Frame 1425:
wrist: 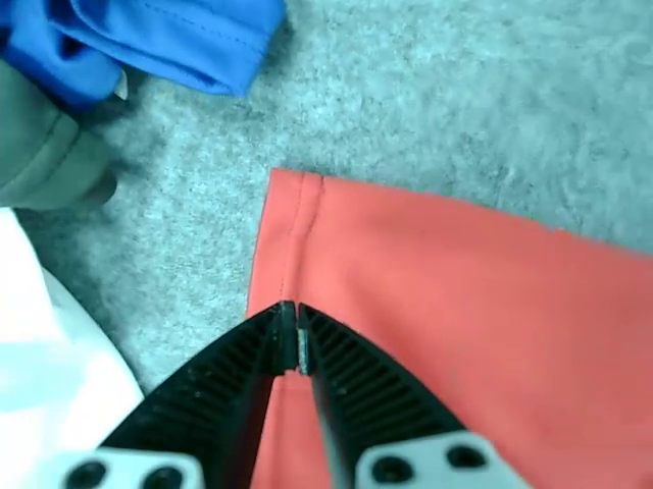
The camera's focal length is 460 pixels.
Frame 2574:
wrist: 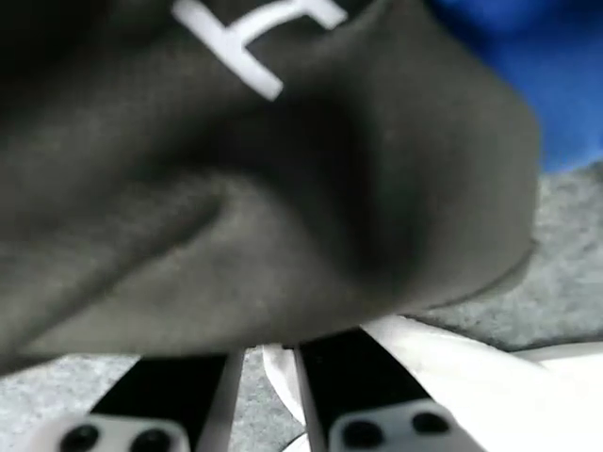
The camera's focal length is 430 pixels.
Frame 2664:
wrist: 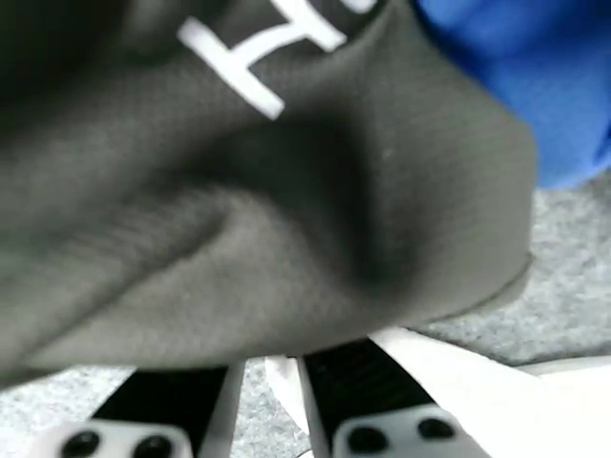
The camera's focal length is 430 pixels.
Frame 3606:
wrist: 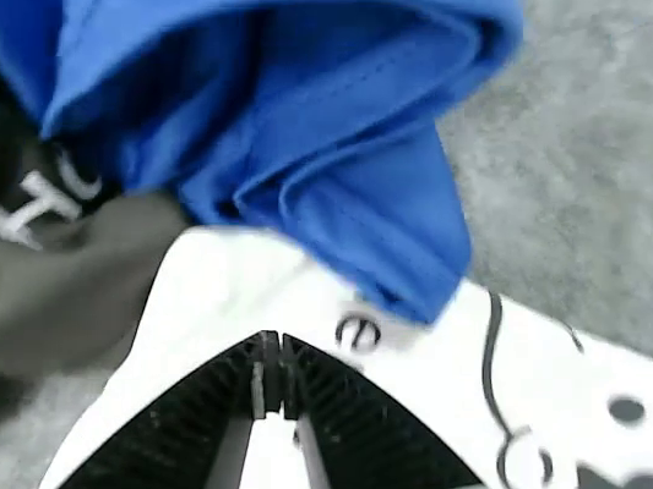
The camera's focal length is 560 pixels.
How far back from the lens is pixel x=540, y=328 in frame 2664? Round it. I'd say 12 cm.
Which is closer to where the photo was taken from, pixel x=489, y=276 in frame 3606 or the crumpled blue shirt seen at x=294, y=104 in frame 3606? Going with the crumpled blue shirt seen at x=294, y=104 in frame 3606.
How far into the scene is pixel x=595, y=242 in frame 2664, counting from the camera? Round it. Roughly 10 cm from the viewpoint.
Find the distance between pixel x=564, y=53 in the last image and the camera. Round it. Estimated at 16 cm.
